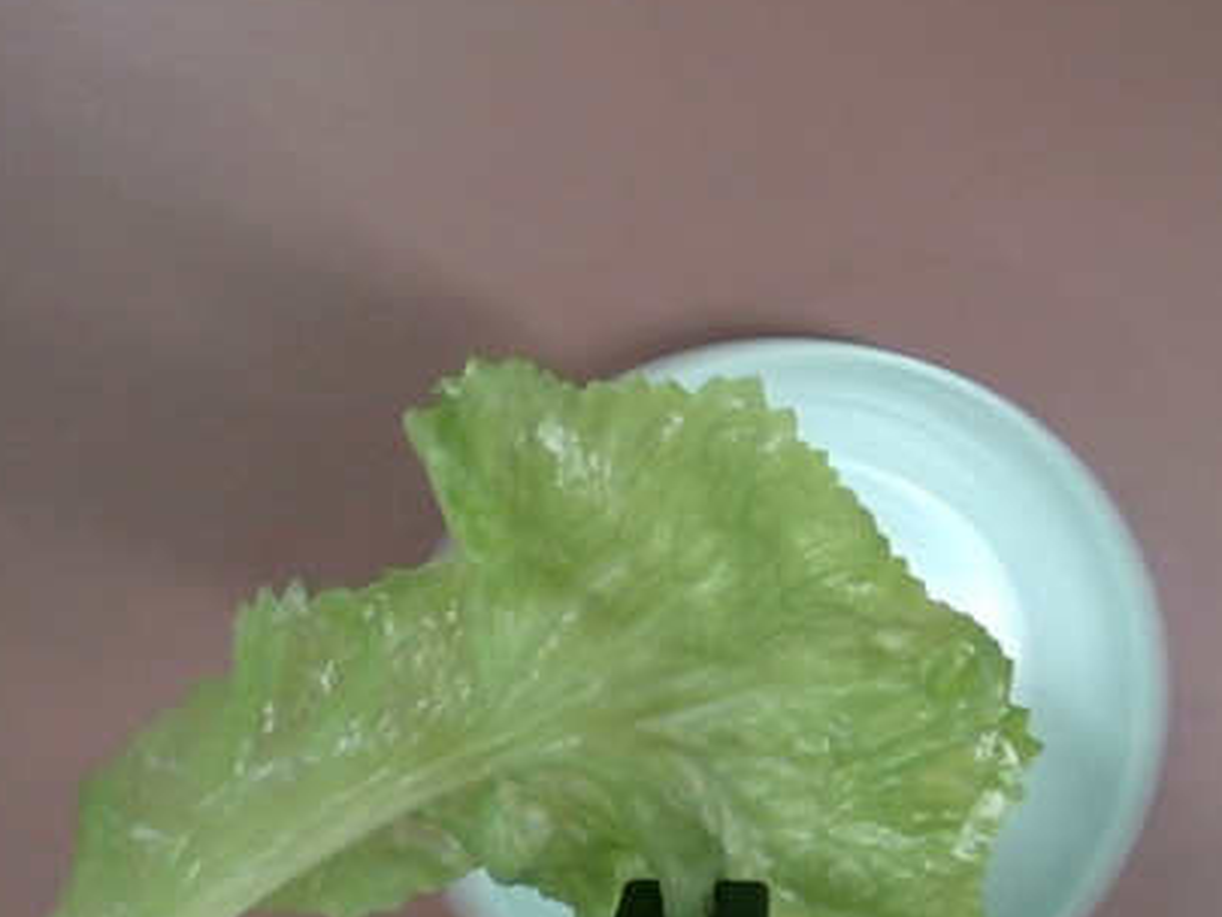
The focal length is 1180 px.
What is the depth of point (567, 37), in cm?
30.2
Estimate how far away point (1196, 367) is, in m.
0.338
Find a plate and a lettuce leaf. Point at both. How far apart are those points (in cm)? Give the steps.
Plate: at (987, 506), depth ≈ 32.2 cm
Lettuce leaf: at (673, 667), depth ≈ 15.6 cm
Gap in the image plane ≈ 7.8 cm
Depth gap = 32.2 - 15.6 = 16.6 cm
Distance = √(gap in the image plane² + depth gap²) = √(7.8² + 16.6²) = 18.3 cm
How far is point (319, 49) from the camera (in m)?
0.294
